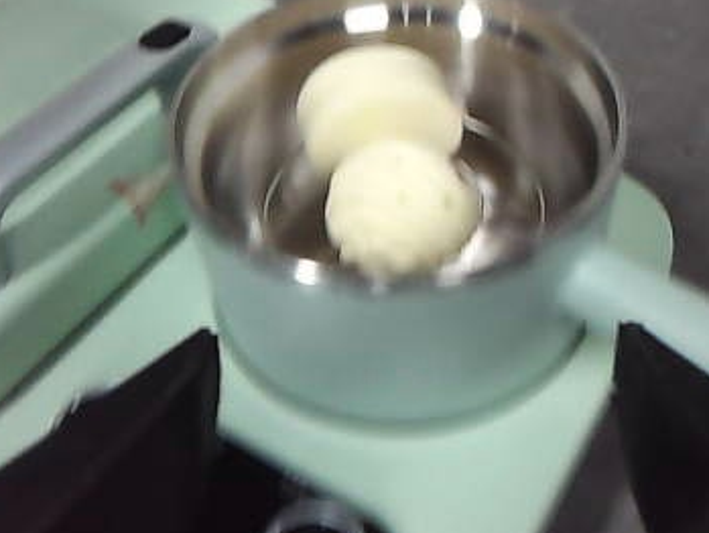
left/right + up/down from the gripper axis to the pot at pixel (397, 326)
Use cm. 0.5 to the left, 7.9 down
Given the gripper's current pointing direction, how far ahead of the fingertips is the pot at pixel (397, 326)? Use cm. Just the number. 13.0
